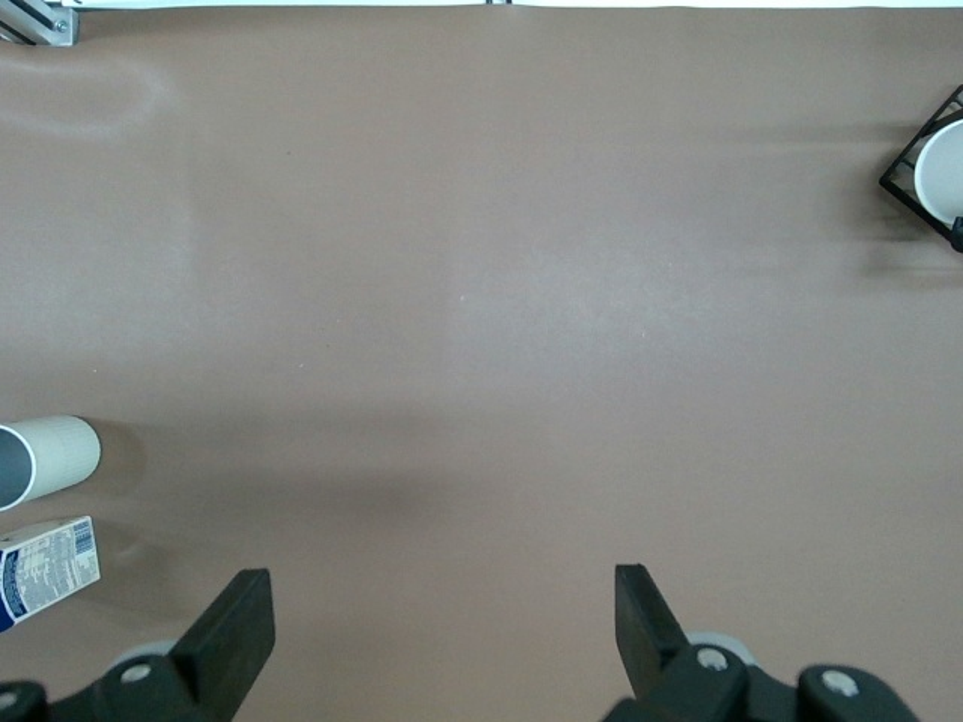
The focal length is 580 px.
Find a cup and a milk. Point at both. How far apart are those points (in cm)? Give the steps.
Cup: at (44, 458), depth: about 55.1 cm
Milk: at (44, 566), depth: about 56.2 cm
Offset across the image: about 10.8 cm
Depth offset = 56.2 - 55.1 = 1.1 cm
Total distance = sqrt(offset across the image^2 + depth offset^2) = sqrt(10.8^2 + 1.1^2) = 10.9 cm
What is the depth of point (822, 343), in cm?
60.1
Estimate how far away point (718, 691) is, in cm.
9.5
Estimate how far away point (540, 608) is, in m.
0.622
